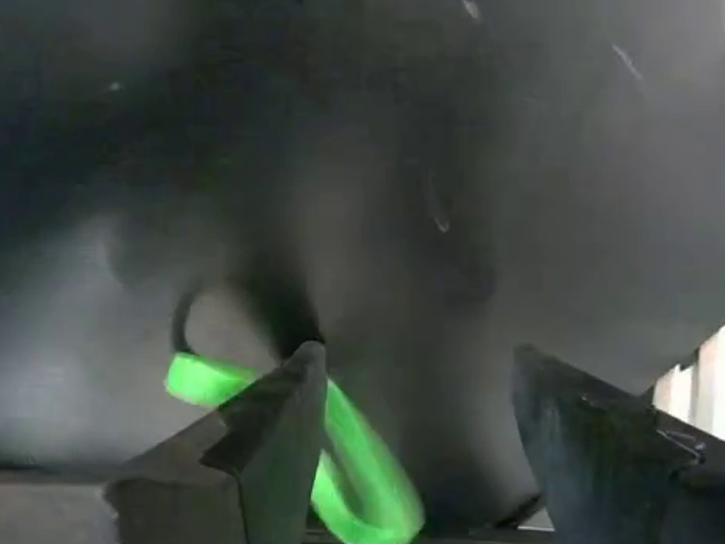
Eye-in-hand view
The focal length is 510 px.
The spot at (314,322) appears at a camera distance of 11.0 centimeters.
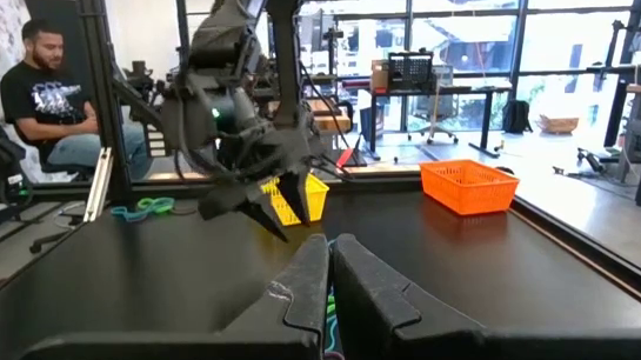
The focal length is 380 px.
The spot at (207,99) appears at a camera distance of 38.9 centimeters.
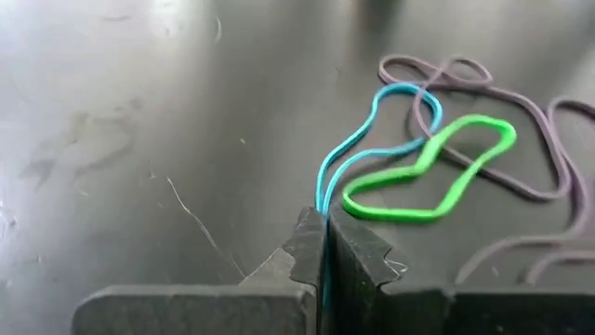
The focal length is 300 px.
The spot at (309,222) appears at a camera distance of 8.1 centimeters.
